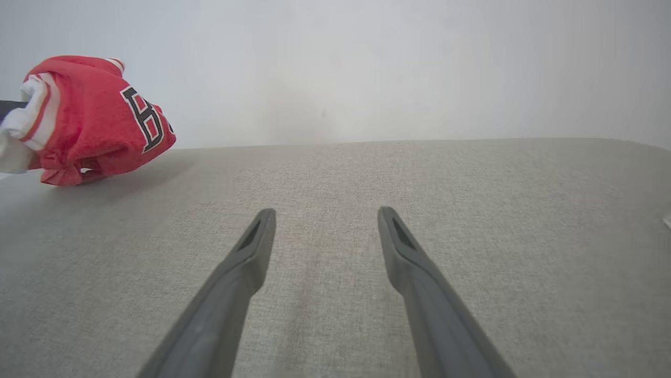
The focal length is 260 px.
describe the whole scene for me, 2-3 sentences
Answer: Two dark gripper fingers point forward over a mostly empty grey, fabric-like surface with a pale wall behind it. At the far left, a bunched-up red and white cloth item with dark, white-edged lettering appears to be held up by something reaching in from the left edge. A bit of a small pale object shows at the right edge.
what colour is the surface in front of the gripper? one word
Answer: Grey
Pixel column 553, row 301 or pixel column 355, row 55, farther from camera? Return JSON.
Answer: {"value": "pixel column 355, row 55"}
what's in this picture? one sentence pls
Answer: A wrist-camera view of two gripper fingers over a bare, textured tabletop-like surface, with a crumpled red and white fabric item at the upper left and a plain pale wall behind.
